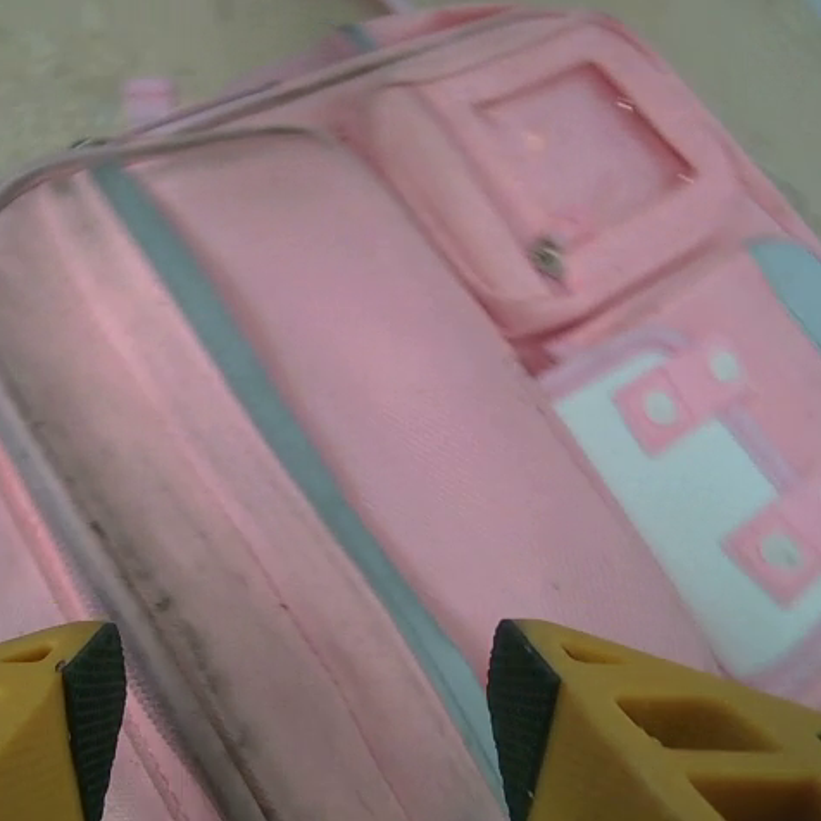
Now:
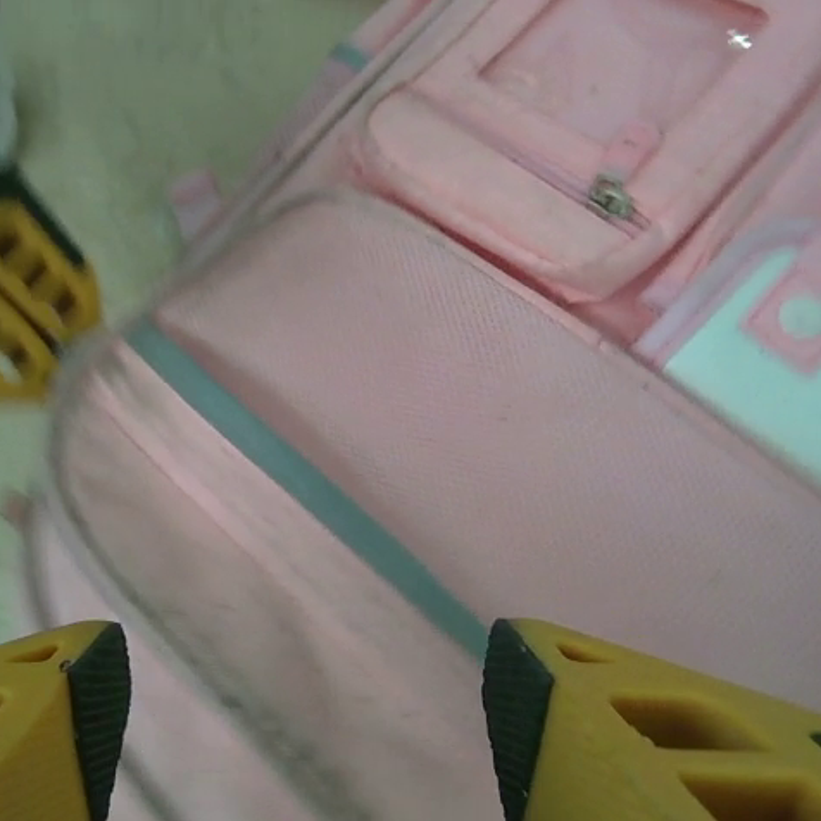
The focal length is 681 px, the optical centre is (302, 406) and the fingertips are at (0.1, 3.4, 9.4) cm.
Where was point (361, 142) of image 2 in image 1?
[359, 110]
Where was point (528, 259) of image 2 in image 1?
[470, 277]
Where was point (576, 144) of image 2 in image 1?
[534, 202]
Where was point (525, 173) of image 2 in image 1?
[490, 206]
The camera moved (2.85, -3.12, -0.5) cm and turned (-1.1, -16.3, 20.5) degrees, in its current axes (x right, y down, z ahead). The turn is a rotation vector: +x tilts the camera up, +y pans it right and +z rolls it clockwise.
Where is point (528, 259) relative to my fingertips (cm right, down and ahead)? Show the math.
Same point in image 1: (470, 277)
Lens distortion: small
Corrected for the turn = (470, 277) rotated by (1.1, 16.3, -20.5) degrees = (626, 155)
Shift in y = 155 - 259 = -104 px
Pixels from centre = 155 - 406 = -251 px
Depth = (focal length * move down - pixels from centre * move ahead) / shift = (681 * (-3.12) - (-251) * (-0.5)) / (-104) = (-2124.72 - 125.5) / (-104) = -2250.22 / (-104) = 21.6 cm
Right of the camera = (x - centre x) * depth / focal length = (528 - 302) * 21.6 / 681 = 7.2 cm
Down from the camera = (y - centre y) * depth / focal length = (259 - 406) * 21.6 / 681 = -4.7 cm
From the fingertips = (right, down, depth) - fingertips = (7.2, -4.7, 21.6) - (0.1, 3.4, 9.4) = (7.1, -8.1, 12.2) cm
Between the fingers? no
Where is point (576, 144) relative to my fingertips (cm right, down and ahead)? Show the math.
Same point in image 1: (534, 202)
Lens distortion: small
Corrected for the turn = (534, 202) rotated by (1.1, 16.3, -20.5) degrees = (670, 43)
Shift in y = 43 - 144 = -101 px
Pixels from centre = 43 - 406 = -363 px
Depth = (focal length * move down - pixels from centre * move ahead) / shift = (681 * (-3.12) - (-363) * (-0.5)) / (-101) = (-2124.72 - 181.5) / (-101) = -2306.22 / (-101) = 22.8 cm
Right of the camera ≈ 9.3 cm
Down from the camera ≈ -8.9 cm
From the fingertips = (right, down, depth) - fingertips = (9.3, -8.9, 22.8) - (0.1, 3.4, 9.4) = (9.2, -12.3, 13.4) cm
Between the fingers? no
